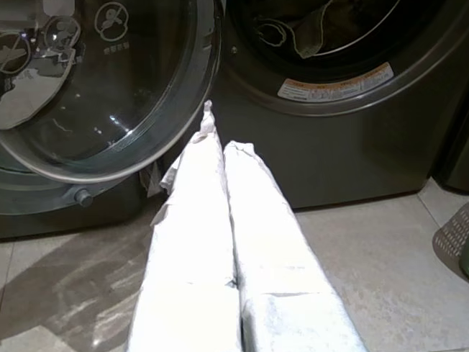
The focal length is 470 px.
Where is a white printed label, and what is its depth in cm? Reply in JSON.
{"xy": [313, 93], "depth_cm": 95.6}
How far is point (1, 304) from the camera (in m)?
0.972
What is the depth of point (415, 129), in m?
1.038
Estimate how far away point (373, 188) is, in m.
1.135
